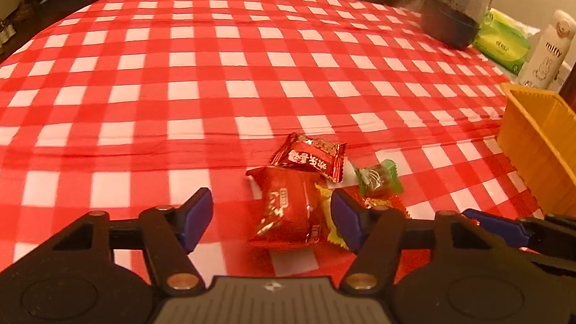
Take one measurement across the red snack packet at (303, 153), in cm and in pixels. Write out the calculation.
Actual size ≈ 5.1 cm
Opposite edges: (278, 148), (343, 163)
Size in pixels = √((343 - 278)² + (163 - 148)²) = 67 px
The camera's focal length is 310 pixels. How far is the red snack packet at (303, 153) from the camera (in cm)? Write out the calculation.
Depth = focal length · actual size / size in pixels = 310 · 5.1 / 67 = 23.6 cm
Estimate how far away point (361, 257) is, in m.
0.070
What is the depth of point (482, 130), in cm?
30.9
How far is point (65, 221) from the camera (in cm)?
15.5
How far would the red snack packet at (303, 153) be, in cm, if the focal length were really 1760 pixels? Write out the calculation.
Depth = focal length · actual size / size in pixels = 1760 · 5.1 / 67 = 134.0 cm
